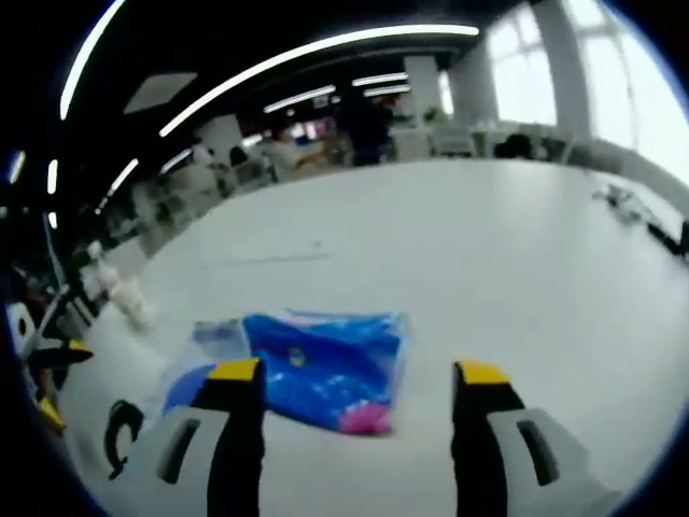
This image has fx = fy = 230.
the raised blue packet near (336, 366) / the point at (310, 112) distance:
3.337 metres.
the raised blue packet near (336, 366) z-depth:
0.162 metres.
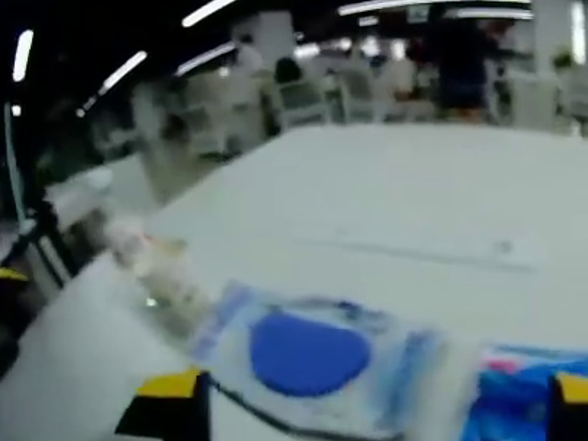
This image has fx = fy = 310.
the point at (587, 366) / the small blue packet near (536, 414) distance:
0.058 metres.
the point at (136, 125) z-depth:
4.284 metres.
